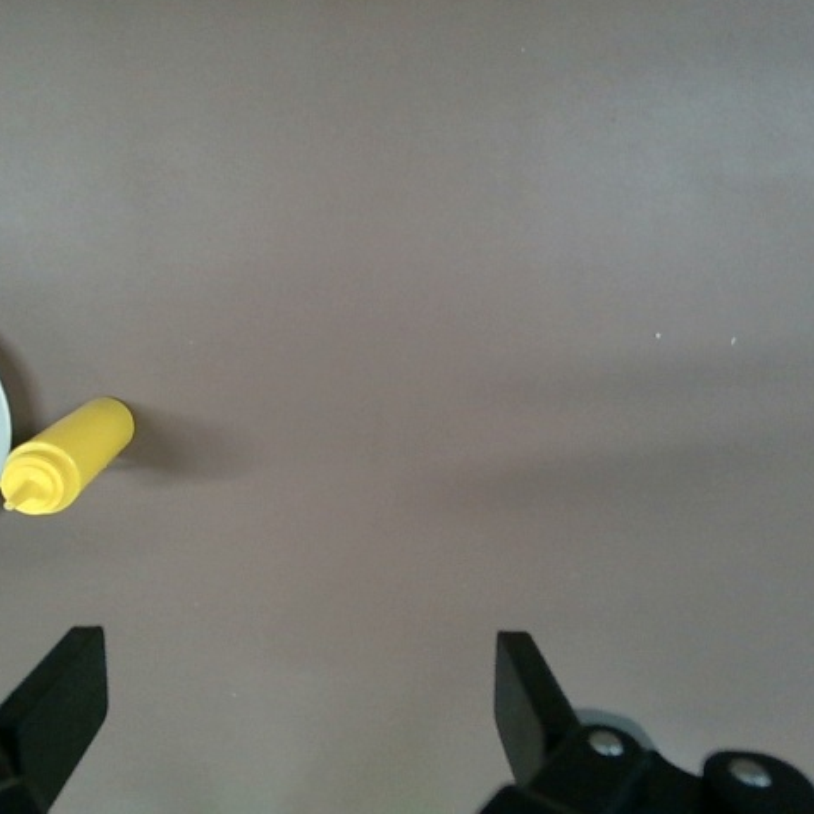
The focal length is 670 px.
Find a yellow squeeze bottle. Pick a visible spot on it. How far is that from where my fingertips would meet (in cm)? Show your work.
Where the fingertips would meet: pixel (306, 646), depth ≈ 16.4 cm
Yellow squeeze bottle: pixel (45, 474), depth ≈ 40.1 cm
Ahead = object depth − fingertip depth = 40.1 − 16.4 = 23.7 cm
Right of the fingertips ≈ -17.3 cm
Down from the fingertips ≈ -1.7 cm
Straight-line distance = √(ahead² + right² + down²) = √(23.7² + (-17.3)² + (-1.7)²) = 29.4 cm
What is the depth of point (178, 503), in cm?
56.6
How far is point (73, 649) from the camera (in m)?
0.136
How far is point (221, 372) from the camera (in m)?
0.543
